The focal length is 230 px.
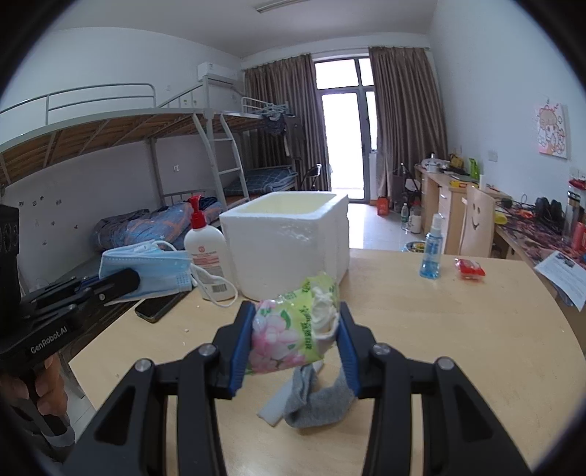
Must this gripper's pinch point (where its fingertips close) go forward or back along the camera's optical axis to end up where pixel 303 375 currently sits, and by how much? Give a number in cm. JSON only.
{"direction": "forward", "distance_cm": 8.0}

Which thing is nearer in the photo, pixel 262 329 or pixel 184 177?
pixel 262 329

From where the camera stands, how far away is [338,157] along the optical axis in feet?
11.722

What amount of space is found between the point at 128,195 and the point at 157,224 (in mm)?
1156

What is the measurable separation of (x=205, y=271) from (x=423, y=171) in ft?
8.729

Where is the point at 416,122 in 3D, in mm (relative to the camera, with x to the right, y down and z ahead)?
(1883, -1933, 2647)

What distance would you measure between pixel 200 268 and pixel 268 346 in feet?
1.029

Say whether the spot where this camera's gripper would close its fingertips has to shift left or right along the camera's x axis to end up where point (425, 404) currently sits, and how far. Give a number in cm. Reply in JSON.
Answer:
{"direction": "right", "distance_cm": 4.9}

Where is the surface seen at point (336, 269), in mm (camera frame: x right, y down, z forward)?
(74, 34, 380)

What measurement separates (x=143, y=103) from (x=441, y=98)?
13.516 ft

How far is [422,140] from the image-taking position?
272.9 cm

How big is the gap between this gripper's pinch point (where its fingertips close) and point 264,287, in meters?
0.250

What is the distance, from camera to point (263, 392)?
0.231m

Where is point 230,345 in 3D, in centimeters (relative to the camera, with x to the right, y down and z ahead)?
(-2.5, 3.8, 8.2)

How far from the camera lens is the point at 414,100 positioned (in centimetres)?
249.7

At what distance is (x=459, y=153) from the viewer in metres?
2.107

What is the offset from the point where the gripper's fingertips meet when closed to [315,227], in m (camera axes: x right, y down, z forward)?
(0.027, -0.064, 0.155)

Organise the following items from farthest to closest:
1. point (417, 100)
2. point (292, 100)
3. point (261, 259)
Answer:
point (292, 100)
point (417, 100)
point (261, 259)

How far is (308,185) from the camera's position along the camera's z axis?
3093mm

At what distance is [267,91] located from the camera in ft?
10.741

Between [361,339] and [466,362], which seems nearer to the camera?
[361,339]

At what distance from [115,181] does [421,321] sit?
8.710 ft

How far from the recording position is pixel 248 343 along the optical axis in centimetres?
9.5

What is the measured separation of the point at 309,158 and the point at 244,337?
382.3 centimetres

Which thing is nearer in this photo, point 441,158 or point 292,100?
point 441,158

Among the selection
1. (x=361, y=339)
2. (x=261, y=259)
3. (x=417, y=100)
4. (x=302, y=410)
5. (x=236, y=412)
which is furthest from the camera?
(x=417, y=100)

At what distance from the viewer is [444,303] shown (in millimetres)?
323
